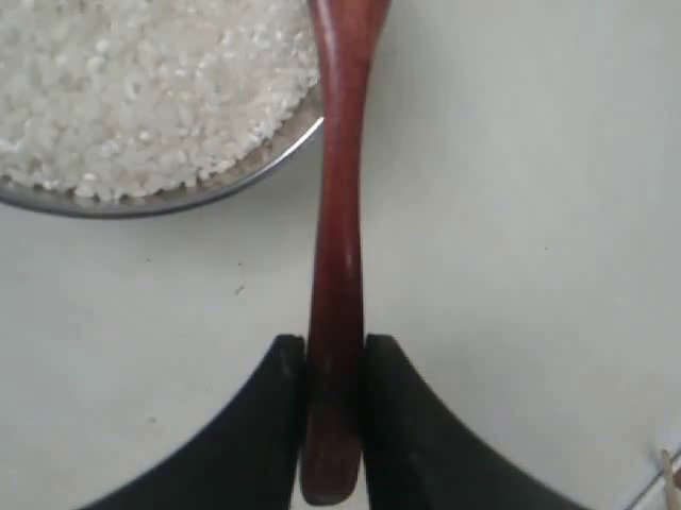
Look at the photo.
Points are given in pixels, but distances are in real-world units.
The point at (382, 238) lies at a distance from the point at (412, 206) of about 2 cm.
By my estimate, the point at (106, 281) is 21 cm from the camera.
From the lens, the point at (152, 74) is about 13 cm away.
